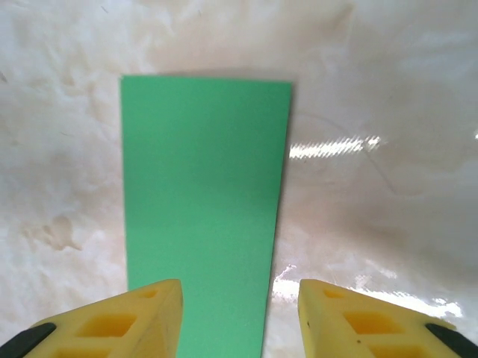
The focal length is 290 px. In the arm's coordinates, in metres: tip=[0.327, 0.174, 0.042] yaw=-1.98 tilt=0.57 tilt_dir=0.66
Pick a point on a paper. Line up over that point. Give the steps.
Paper: at (202, 202)
Spot straight below the gripper: (284, 249)
Error right in the picture ≈ -0.043 m
Error up in the picture ≈ 0.015 m
Picture right, in the arm's axes = (cos(yaw), sin(yaw)) = (cos(-1.98), sin(-1.98)) = (-0.398, -0.917)
Picture up, in the arm's axes = (-sin(yaw), cos(yaw)) = (0.917, -0.398)
Move = error right × picture right + error up × picture up = -0.043 × (-0.398, -0.917) + 0.015 × (0.917, -0.398) = (0.031, 0.033) m
Target = tip + move = (0.327, 0.174) + (0.031, 0.033) = (0.358, 0.207) m
Length of the move = √(0.031² + 0.033²) = 0.045 m
Lined up before moving (within 0.02 m)? 0.045 ≥ 0.02, so no
